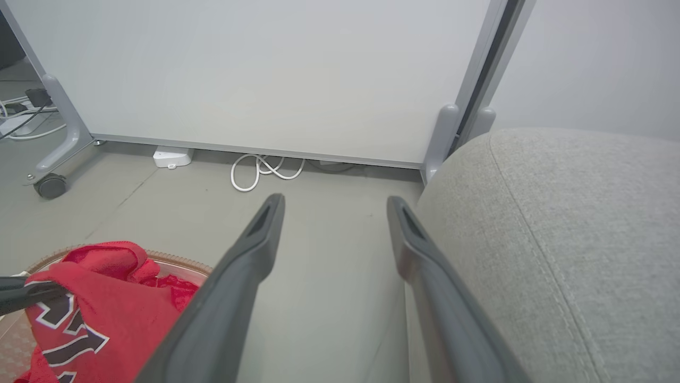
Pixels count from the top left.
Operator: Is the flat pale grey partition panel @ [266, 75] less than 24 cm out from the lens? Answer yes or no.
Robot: no
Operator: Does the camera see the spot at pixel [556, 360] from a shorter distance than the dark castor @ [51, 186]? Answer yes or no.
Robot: yes
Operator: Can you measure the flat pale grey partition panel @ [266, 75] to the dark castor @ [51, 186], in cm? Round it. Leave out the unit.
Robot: 62
